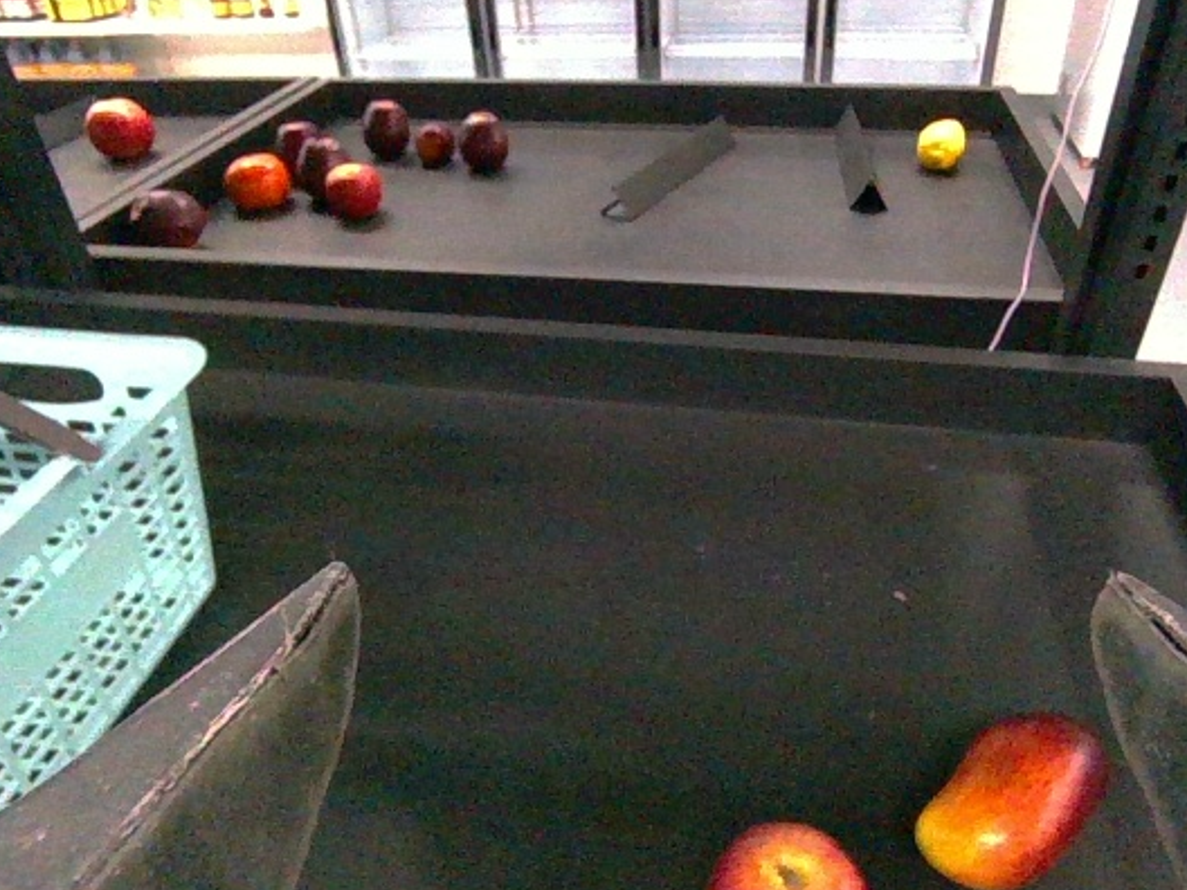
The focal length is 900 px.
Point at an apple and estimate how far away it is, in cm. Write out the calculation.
Position in the image: (787, 884)
Opposite edges: (711, 876), (862, 876)
Size in pixels = 862 - 711 = 151 px
Actual size: about 7.0 cm
Distance = focal length * actual size / size in pixels = 900 * 7.0 / 151 = 41.7 cm
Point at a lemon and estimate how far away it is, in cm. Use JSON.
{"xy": [943, 142], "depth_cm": 129.6}
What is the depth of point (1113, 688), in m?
0.094
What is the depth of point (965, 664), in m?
0.588
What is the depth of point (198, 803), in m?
0.069
